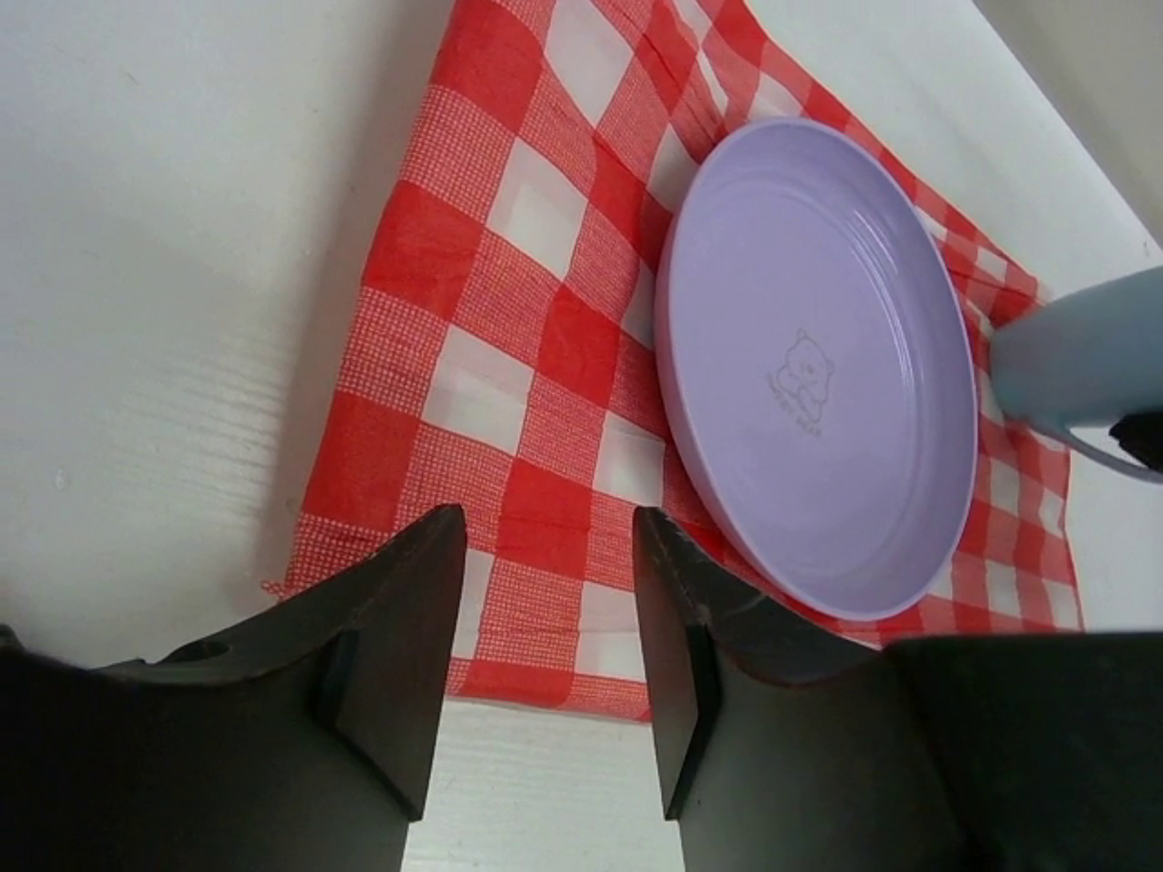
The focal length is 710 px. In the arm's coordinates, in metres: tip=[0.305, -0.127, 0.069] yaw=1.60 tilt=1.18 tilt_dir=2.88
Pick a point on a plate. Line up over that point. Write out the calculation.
Plate: pixel (820, 362)
Where the gripper would land: (432, 541)
Error right in the image ≈ 0.169 m
Error up in the image ≈ 0.081 m
Image right, in the arm's axes = (cos(yaw), sin(yaw)) = (cos(1.60), sin(1.60)) = (-0.029, 1.000)
Image up, in the arm's axes = (-sin(yaw), cos(yaw)) = (-1.000, -0.029)
Move = error right * image right + error up * image up = 0.169 * (-0.029, 1.000) + 0.081 * (-1.000, -0.029) = (-0.086, 0.167) m
Goal = tip + move = (0.305, -0.127) + (-0.086, 0.167) = (0.219, 0.040) m
Length of the move = sqrt((-0.086)^2 + 0.167^2) = 0.188 m
Lined up before the move (within 0.02 m)? 0.188 >= 0.02, so no
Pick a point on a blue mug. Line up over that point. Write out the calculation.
Blue mug: pixel (1083, 356)
Where the gripper would land: (432, 541)
Error right in the image ≈ 0.326 m
Error up in the image ≈ 0.101 m
Image right, in the arm's axes = (cos(yaw), sin(yaw)) = (cos(1.60), sin(1.60)) = (-0.029, 1.000)
Image up, in the arm's axes = (-sin(yaw), cos(yaw)) = (-1.000, -0.029)
Move = error right * image right + error up * image up = 0.326 * (-0.029, 1.000) + 0.101 * (-1.000, -0.029) = (-0.110, 0.323) m
Goal = tip + move = (0.305, -0.127) + (-0.110, 0.323) = (0.195, 0.196) m
Length of the move = sqrt((-0.110)^2 + 0.323^2) = 0.341 m
Lined up before the move (within 0.02 m)? 0.341 >= 0.02, so no
